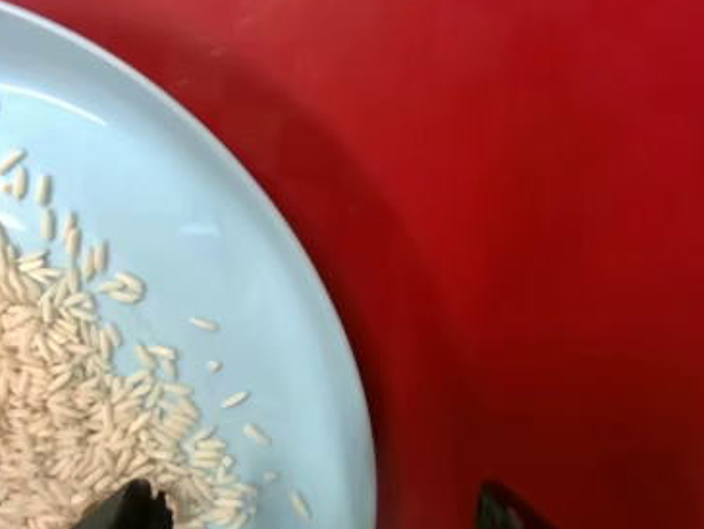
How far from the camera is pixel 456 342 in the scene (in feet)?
0.431

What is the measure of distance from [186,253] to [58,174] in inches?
1.20

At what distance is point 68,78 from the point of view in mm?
116

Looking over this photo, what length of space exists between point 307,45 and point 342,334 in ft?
0.184

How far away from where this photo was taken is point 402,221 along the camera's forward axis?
0.418ft

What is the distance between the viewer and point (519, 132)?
123 millimetres

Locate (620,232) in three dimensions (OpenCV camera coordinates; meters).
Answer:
(0.052, -0.006, 0.125)

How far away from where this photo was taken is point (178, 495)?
0.133 metres

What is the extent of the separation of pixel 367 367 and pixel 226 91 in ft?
0.209

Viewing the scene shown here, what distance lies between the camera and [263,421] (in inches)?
5.15

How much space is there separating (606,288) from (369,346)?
0.049 metres

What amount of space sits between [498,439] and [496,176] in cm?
5.6

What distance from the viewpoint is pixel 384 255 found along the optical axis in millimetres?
129

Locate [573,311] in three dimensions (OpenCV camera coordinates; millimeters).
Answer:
(45, 10, 128)

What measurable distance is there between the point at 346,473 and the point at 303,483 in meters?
0.011

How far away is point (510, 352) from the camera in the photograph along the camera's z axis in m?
0.131

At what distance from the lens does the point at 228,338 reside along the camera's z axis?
12.8cm

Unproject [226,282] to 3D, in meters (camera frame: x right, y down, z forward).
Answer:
(-0.025, 0.004, 0.124)
